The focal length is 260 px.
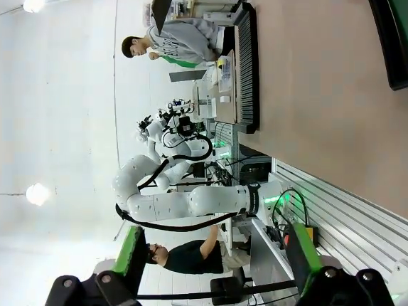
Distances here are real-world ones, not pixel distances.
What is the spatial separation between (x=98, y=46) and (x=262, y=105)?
5.154 m

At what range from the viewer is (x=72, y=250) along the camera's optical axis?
13.744ft

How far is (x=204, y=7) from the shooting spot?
4.495 m

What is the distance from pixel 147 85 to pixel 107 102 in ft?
3.048

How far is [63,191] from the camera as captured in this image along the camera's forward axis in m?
5.163

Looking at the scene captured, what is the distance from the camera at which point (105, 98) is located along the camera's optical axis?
16.637ft

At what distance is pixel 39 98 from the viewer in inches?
185.82

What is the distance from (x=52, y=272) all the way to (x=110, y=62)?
4260 millimetres

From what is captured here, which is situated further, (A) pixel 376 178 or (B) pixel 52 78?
(B) pixel 52 78

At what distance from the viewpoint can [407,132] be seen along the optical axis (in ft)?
0.834

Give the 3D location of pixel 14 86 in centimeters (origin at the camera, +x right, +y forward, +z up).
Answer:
(-428.7, 451.9, 152.3)

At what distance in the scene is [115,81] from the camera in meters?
5.047

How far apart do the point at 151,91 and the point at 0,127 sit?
12.025 ft

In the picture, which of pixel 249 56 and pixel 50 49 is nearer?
pixel 249 56

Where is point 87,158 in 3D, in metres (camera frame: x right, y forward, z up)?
(-2.538, 5.191, -0.108)

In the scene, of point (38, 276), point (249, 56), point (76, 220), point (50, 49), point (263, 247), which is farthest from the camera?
point (76, 220)

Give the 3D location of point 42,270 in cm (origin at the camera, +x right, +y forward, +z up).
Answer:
(-281.1, 346.0, -201.4)

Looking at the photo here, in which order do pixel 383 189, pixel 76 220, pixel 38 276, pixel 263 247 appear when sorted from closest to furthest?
1. pixel 383 189
2. pixel 263 247
3. pixel 38 276
4. pixel 76 220

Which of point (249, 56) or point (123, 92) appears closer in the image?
point (249, 56)

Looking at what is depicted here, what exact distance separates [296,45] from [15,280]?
4.848 metres

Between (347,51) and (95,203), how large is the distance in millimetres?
5834

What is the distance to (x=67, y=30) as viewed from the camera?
4.600 metres

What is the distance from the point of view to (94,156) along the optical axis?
5.217 m
